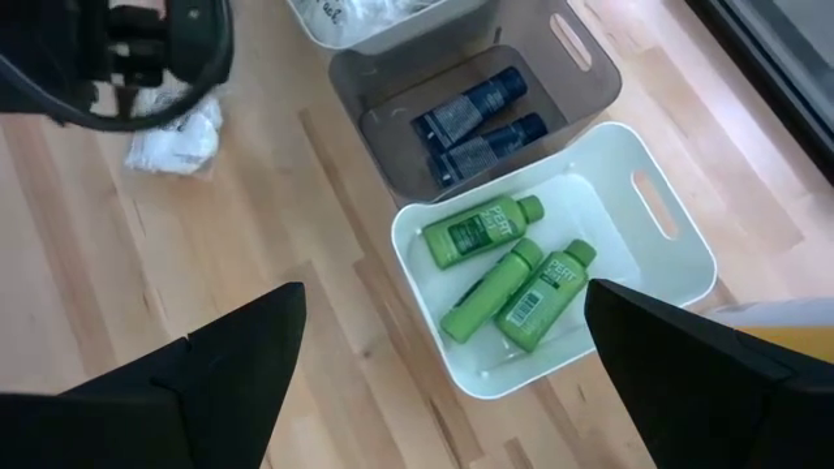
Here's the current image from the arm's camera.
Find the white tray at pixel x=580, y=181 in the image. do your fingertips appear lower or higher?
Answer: lower
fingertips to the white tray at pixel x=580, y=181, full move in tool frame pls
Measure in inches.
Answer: right 5.4 inches, down 1.4 inches and forward 10.8 inches
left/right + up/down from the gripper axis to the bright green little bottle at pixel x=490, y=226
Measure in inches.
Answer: right 2.0 inches and down 2.3 inches
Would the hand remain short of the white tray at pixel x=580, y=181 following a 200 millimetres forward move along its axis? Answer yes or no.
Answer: yes
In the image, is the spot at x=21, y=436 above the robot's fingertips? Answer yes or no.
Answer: no
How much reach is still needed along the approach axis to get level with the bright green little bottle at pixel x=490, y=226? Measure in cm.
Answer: around 22.7 centimetres
